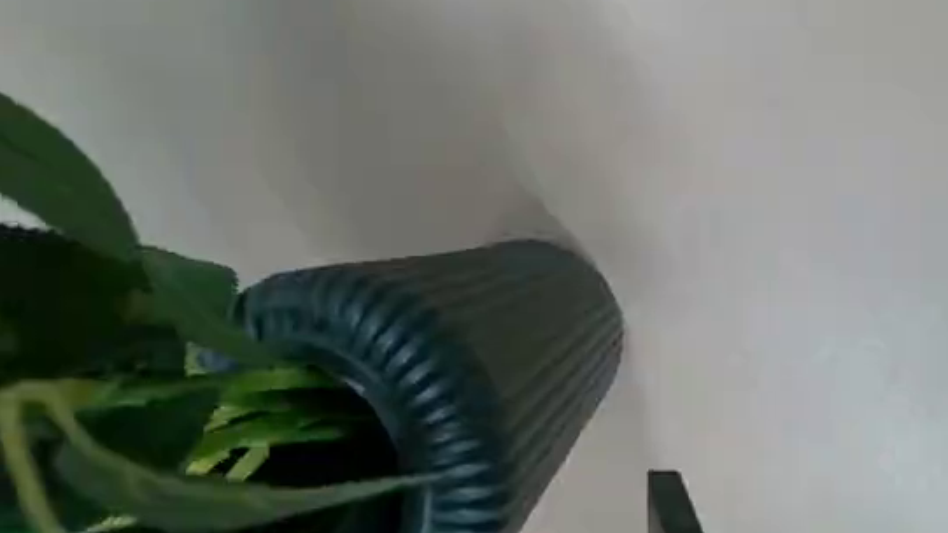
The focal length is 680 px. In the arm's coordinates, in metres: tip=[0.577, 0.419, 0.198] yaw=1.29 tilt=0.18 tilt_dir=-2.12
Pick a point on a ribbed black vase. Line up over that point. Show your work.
Ribbed black vase: at (482, 351)
Where the gripper would land: (535, 457)
Gap right in the image ≈ -0.013 m
Gap up in the image ≈ 0.027 m
Image right, in the arm's axes = (cos(yaw), sin(yaw)) = (cos(1.29), sin(1.29)) = (0.277, 0.961)
Image up, in the arm's axes = (-sin(yaw), cos(yaw)) = (-0.961, 0.277)
Move = gap right × image right + gap up × image up = -0.013 × (0.277, 0.961) + 0.027 × (-0.961, 0.277) = (-0.030, -0.005) m
Goal = tip + move = (0.577, 0.419) + (-0.030, -0.005) = (0.547, 0.414) m
Length of the move = √((-0.030)² + (-0.005)²) = 0.030 m
Lined up before moving (within 0.02 m)? 0.030 ≥ 0.02, so no
